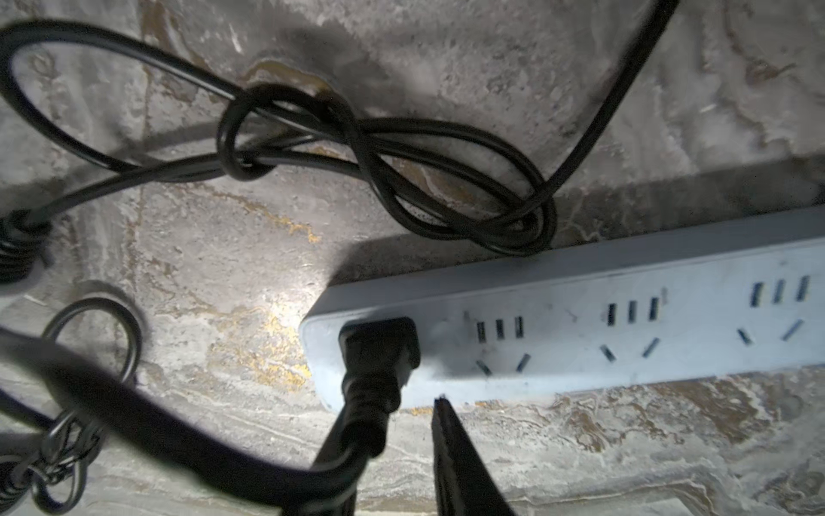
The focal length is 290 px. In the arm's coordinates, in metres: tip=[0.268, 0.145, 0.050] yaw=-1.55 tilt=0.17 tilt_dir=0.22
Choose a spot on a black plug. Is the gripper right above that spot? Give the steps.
Black plug: pixel (379, 353)
Spot straight below the gripper: (403, 378)
Offset right in the picture ≈ -0.008 m
Offset up in the picture ≈ 0.018 m
Picture right, in the arm's axes = (cos(yaw), sin(yaw)) = (cos(-1.55), sin(-1.55)) = (0.021, -1.000)
Picture up, in the arm's axes = (-sin(yaw), cos(yaw)) = (1.000, 0.021)
Move = offset right × picture right + offset up × picture up = -0.008 × (0.021, -1.000) + 0.018 × (1.000, 0.021) = (0.018, 0.008) m
New position = tip + move = (0.268, 0.145) + (0.018, 0.008) = (0.286, 0.153) m
Length of the move = √(0.018² + 0.008²) = 0.01970 m
Lined up (within 0.02 m)? 0.01970 < 0.02, so yes
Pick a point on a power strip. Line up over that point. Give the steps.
Power strip: pixel (624, 331)
Spot straight below the gripper: (403, 378)
Offset right in the picture ≈ 0.076 m
Offset up in the picture ≈ 0.022 m
Picture right, in the arm's axes = (cos(yaw), sin(yaw)) = (cos(-1.55), sin(-1.55)) = (0.021, -1.000)
Picture up, in the arm's axes = (-sin(yaw), cos(yaw)) = (1.000, 0.021)
Move = offset right × picture right + offset up × picture up = 0.076 × (0.021, -1.000) + 0.022 × (1.000, 0.021) = (0.024, -0.076) m
New position = tip + move = (0.268, 0.145) + (0.024, -0.076) = (0.292, 0.069) m
Length of the move = √(0.024² + (-0.076)²) = 0.080 m
Lined up already (within 0.02 m)? 0.080 ≥ 0.02, so no
